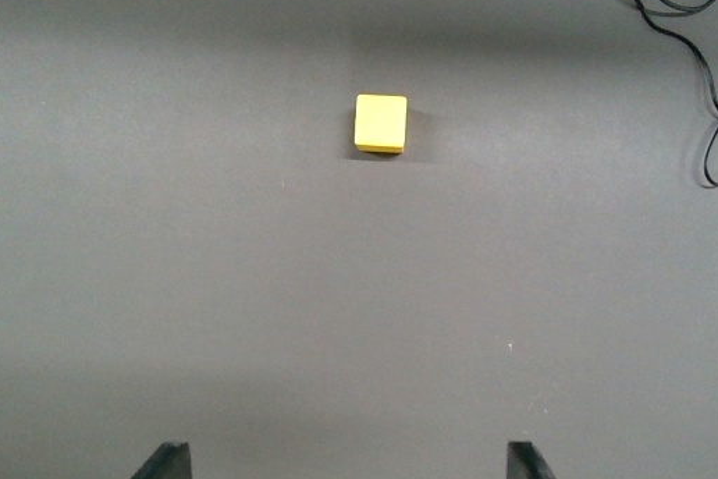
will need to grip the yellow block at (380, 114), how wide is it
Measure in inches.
around 2.0 in

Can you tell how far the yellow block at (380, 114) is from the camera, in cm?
around 53.5 cm

